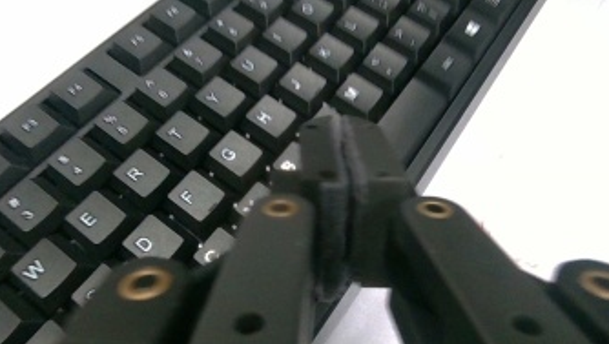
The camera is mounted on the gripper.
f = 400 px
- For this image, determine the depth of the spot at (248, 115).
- Maybe 13.8 centimetres.
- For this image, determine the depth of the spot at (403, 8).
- Around 17.2 centimetres.
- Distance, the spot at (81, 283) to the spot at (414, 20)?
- Around 15.6 centimetres, point to point.
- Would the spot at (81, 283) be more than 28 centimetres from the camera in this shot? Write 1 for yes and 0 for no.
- 0
